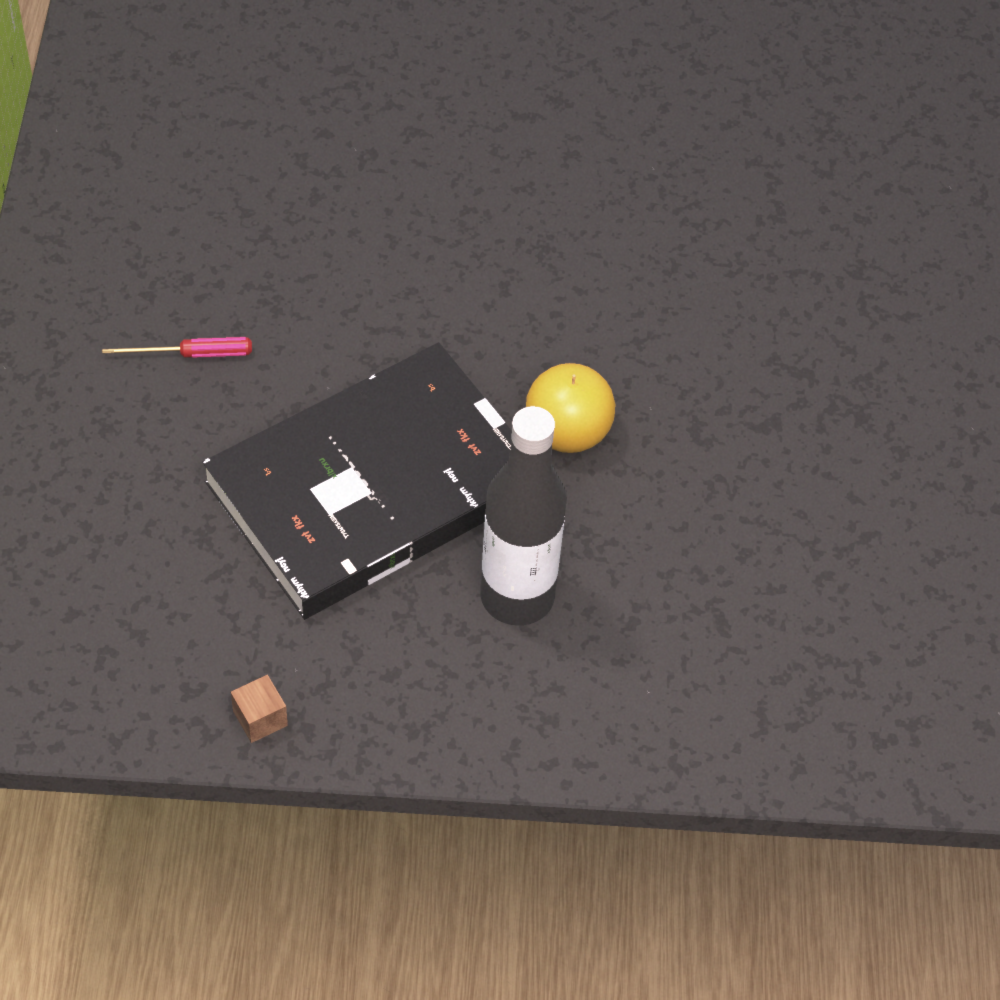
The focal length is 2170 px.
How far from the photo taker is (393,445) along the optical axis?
1.774 meters

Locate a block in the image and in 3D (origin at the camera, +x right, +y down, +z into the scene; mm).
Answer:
(259, 708), at (-181, 157, 1631)

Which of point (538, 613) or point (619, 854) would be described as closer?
point (538, 613)

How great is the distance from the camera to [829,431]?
6.025ft

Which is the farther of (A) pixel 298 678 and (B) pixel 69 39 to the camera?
(B) pixel 69 39

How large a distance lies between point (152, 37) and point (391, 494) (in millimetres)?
591

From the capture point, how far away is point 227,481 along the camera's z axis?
1747mm

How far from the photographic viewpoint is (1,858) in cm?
228.4

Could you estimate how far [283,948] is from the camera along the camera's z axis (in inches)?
88.26

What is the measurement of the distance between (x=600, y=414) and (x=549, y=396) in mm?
44

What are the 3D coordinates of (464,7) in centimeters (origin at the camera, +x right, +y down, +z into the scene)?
(-3.4, -47.8, 210.3)

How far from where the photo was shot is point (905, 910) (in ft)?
7.529

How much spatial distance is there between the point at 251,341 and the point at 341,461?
158mm

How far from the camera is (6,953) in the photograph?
2226 millimetres

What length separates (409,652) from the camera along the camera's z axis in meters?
1.699

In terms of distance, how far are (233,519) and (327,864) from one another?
652 millimetres

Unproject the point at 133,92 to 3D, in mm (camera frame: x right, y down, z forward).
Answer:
(-342, -380, 2022)

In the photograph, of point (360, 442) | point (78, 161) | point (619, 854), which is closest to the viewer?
point (360, 442)

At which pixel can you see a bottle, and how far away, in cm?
[524,525], 160.0 cm
